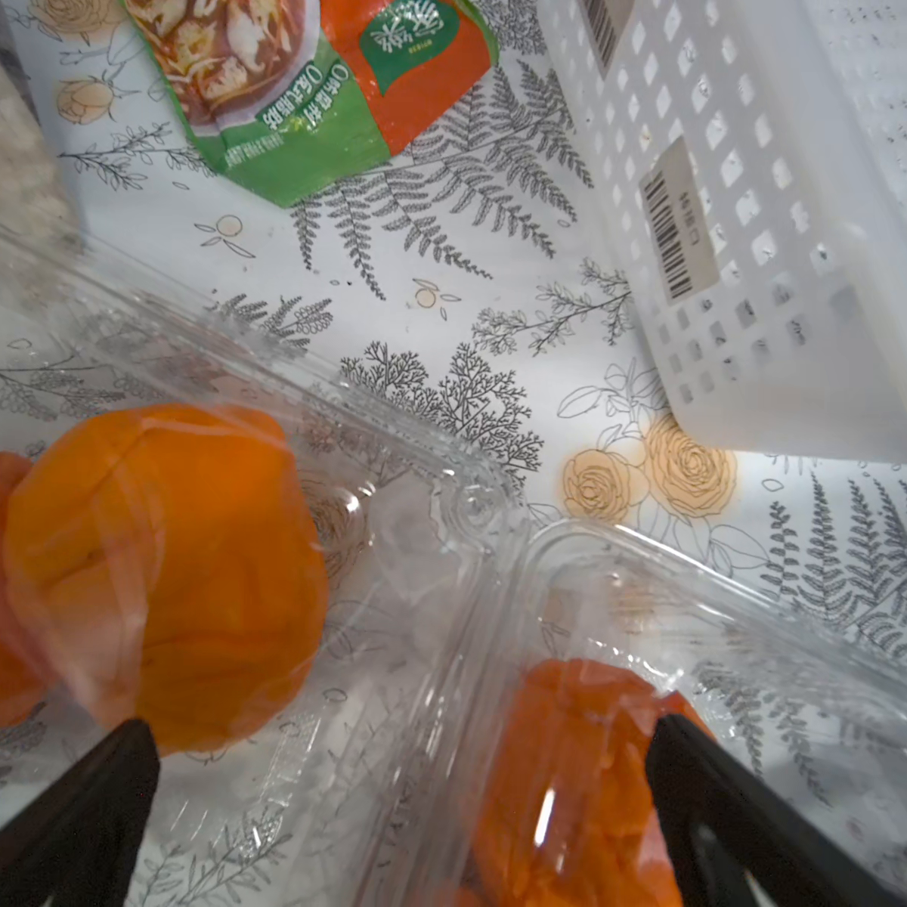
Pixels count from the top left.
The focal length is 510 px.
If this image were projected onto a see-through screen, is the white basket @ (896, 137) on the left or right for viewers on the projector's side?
right
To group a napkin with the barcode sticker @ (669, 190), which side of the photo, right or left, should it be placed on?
right
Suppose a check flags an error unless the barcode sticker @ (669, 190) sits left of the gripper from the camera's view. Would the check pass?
no
